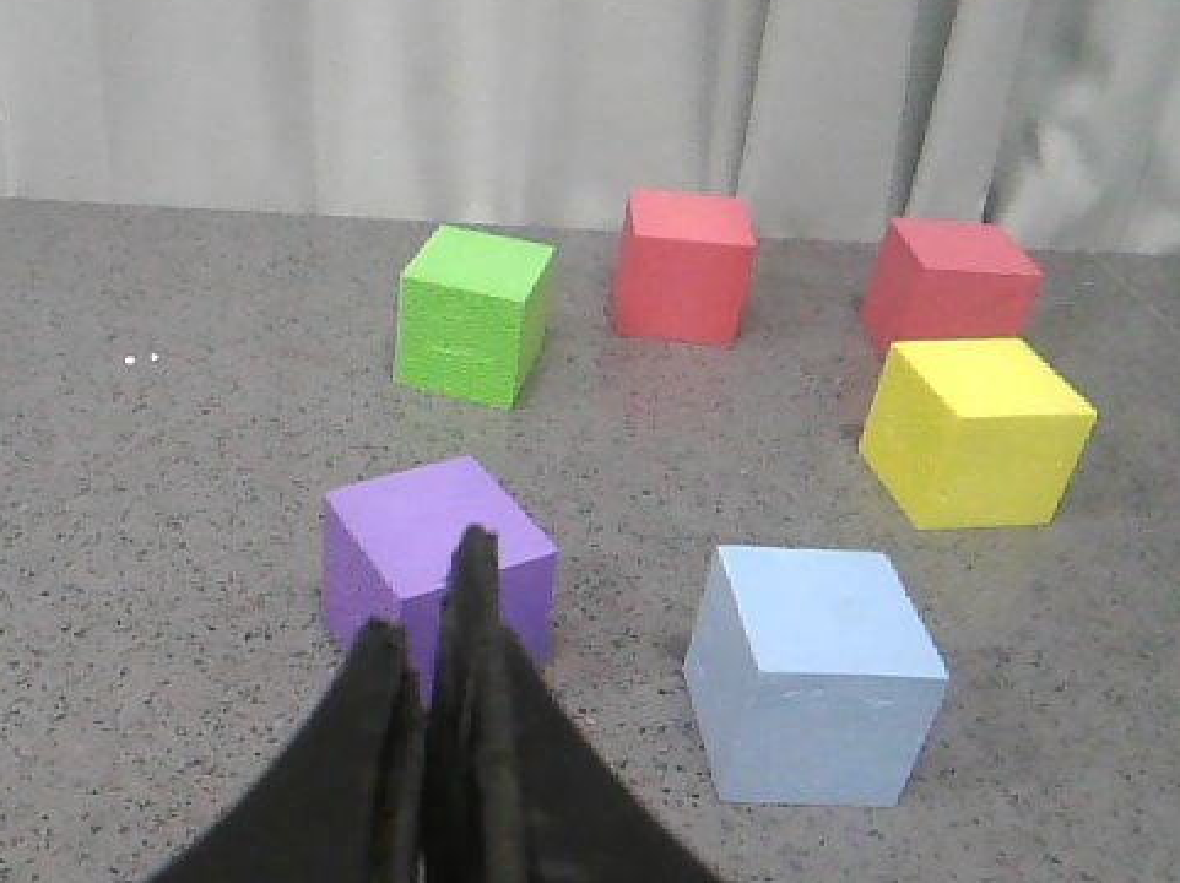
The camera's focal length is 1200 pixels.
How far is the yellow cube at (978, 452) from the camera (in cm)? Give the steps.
Physical size ≈ 8.2 cm
Opposite edges: (978, 339), (978, 526)
Size in the image = 526 - 339 = 187 px
Depth = focal length * physical size / size in the image = 1200 * 8.2 / 187 = 52.6 cm
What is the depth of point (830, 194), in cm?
74.5
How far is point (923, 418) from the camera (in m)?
0.51
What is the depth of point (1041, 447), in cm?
50.1
